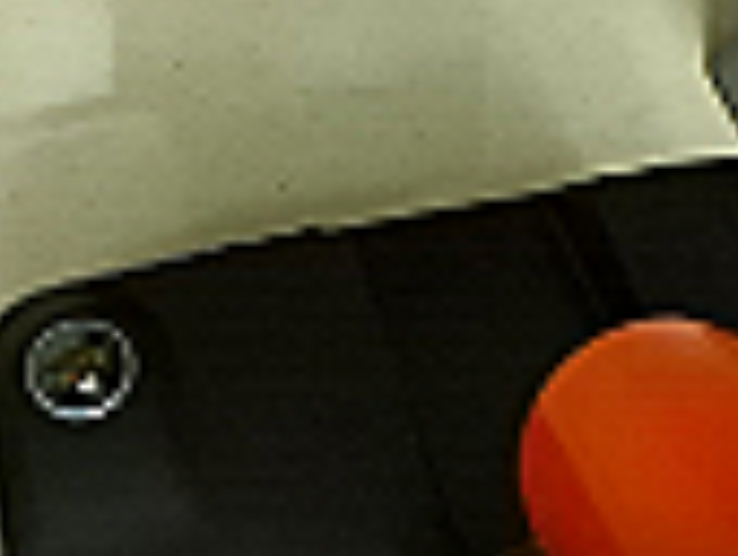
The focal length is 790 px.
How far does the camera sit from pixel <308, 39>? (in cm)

88.3 cm from the camera.

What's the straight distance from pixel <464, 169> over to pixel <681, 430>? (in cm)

78.8 cm or so.

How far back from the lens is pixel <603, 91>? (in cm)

Around 97.9 cm.

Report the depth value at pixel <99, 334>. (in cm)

Roughly 45.6 cm from the viewpoint.

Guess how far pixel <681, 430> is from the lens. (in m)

Its depth is about 0.126 m.

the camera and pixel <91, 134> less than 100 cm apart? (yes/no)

yes

